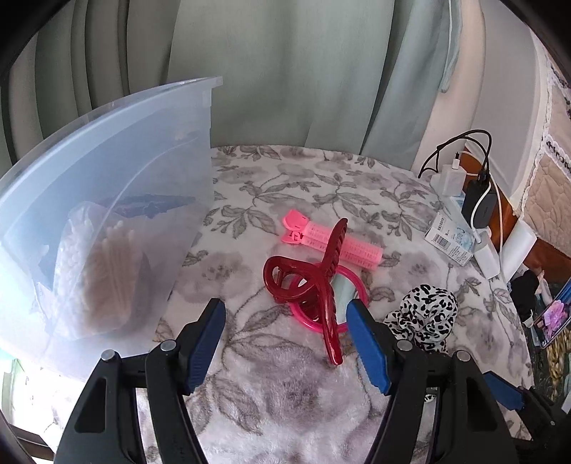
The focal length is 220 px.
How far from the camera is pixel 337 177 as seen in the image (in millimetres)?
372

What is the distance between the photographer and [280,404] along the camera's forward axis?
0.141 m

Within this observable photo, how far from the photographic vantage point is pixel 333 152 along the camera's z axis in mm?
369

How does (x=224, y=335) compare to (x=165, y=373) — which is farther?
(x=224, y=335)

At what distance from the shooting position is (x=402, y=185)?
1.235 feet

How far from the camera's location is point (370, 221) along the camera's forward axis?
0.295 m

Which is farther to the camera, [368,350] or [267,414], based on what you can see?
[267,414]

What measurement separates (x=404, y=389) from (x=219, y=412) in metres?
0.153

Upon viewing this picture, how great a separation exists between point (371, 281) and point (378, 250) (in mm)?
36

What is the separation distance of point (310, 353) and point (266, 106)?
34.8cm

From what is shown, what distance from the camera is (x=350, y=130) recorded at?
33.0 cm

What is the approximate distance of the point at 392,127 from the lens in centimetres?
33.1

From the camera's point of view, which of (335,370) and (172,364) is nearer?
(172,364)

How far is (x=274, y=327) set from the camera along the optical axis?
190 mm

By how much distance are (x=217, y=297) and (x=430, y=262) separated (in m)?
0.267

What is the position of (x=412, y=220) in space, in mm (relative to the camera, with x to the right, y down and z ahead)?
(205, -34, 305)

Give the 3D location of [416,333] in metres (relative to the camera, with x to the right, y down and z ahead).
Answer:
(0.119, 0.083, 0.158)

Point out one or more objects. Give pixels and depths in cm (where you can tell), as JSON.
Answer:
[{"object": "black-and-white spotted scrunchie", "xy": [425, 314]}, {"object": "flower-print blanket", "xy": [285, 393], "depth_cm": 14.8}, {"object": "container", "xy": [117, 150]}]
